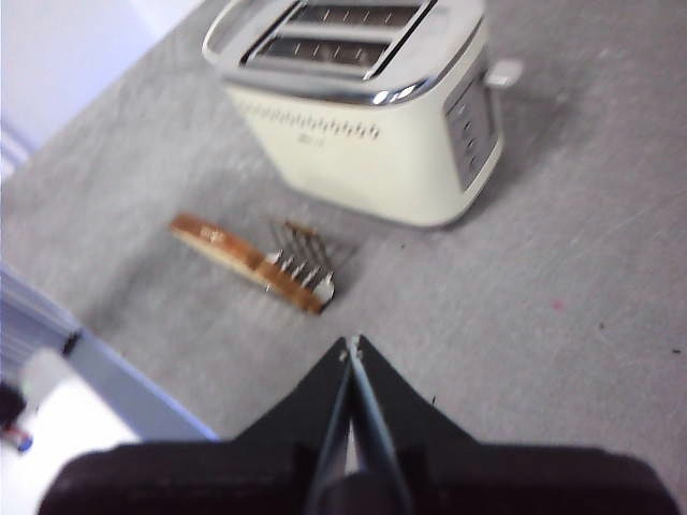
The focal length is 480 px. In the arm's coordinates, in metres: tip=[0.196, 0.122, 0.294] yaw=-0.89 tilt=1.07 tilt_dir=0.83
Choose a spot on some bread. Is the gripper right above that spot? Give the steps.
Bread: pixel (242, 259)
Where the gripper would land: below the picture
Gap right in the picture ≈ -0.136 m
Gap up in the picture ≈ 0.188 m
Picture right, in the arm's axes = (cos(yaw), sin(yaw)) = (cos(-0.89), sin(-0.89)) = (0.629, -0.777)
Picture up, in the arm's axes = (-sin(yaw), cos(yaw)) = (0.777, 0.629)
Move = gap right × picture right + gap up × picture up = -0.136 × (0.629, -0.777) + 0.188 × (0.777, 0.629) = (0.061, 0.224) m
New position = tip + move = (0.196, 0.122) + (0.061, 0.224) = (0.257, 0.346) m
Length of the move = √(0.061² + 0.224²) = 0.232 m
Lined up (within 0.02 m)? 0.232 ≥ 0.02, so no
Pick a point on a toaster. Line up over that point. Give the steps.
Toaster: pixel (365, 102)
Where the gripper would land: below the picture
Gap right in the picture ≈ -0.018 m
Gap up in the picture ≈ 0.270 m
Picture right, in the arm's axes = (cos(yaw), sin(yaw)) = (cos(-0.89), sin(-0.89)) = (0.629, -0.777)
Picture up, in the arm's axes = (-sin(yaw), cos(yaw)) = (0.777, 0.629)
Move = gap right × picture right + gap up × picture up = -0.018 × (0.629, -0.777) + 0.270 × (0.777, 0.629) = (0.198, 0.184) m
New position = tip + move = (0.196, 0.122) + (0.198, 0.184) = (0.394, 0.306) m
Length of the move = √(0.198² + 0.184²) = 0.270 m
Lined up already (within 0.02 m)? 0.270 ≥ 0.02, so no
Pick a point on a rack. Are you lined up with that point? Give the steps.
Rack: pixel (306, 263)
Where the gripper would land: below the picture
Gap right in the picture ≈ -0.126 m
Gap up in the picture ≈ 0.270 m
Picture right, in the arm's axes = (cos(yaw), sin(yaw)) = (cos(-0.89), sin(-0.89)) = (0.629, -0.777)
Picture up, in the arm's axes = (-sin(yaw), cos(yaw)) = (0.777, 0.629)
Move = gap right × picture right + gap up × picture up = -0.126 × (0.629, -0.777) + 0.270 × (0.777, 0.629) = (0.131, 0.268) m
New position = tip + move = (0.196, 0.122) + (0.131, 0.268) = (0.327, 0.390) m
Length of the move = √(0.131² + 0.268²) = 0.298 m
Lined up (within 0.02 m)? 0.298 ≥ 0.02, so no
